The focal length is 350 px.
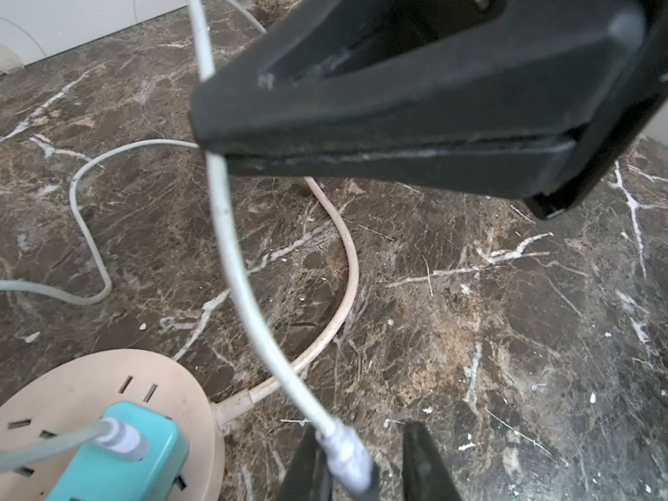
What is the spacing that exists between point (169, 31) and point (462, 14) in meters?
0.480

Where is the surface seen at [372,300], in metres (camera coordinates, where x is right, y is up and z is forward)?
(0.029, -0.033, 0.254)

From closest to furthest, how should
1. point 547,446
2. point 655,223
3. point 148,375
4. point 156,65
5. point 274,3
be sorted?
point 148,375
point 547,446
point 655,223
point 156,65
point 274,3

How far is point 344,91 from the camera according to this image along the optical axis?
6.7 cm

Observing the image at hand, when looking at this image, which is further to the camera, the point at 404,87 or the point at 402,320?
the point at 402,320

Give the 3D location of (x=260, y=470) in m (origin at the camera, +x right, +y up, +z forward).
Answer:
(-0.037, -0.106, 0.191)

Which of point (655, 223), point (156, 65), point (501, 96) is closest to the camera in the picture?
point (501, 96)

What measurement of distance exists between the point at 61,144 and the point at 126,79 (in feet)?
0.339

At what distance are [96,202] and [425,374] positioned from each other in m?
0.265

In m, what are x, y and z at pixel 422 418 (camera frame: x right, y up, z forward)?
(0.054, -0.094, 0.211)

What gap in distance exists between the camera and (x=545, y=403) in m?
0.221

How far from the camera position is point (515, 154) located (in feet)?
0.234

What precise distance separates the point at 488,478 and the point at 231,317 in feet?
0.580

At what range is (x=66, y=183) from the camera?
29.0 cm

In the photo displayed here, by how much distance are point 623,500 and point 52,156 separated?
45.6 centimetres

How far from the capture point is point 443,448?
0.202m

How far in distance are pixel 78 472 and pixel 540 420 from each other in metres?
0.232

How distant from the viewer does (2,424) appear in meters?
0.168

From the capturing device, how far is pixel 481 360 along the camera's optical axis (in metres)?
0.235

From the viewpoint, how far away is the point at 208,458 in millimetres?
168

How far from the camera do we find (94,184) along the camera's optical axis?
29.1 cm

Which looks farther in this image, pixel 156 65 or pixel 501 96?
pixel 156 65

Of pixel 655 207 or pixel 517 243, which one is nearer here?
pixel 517 243
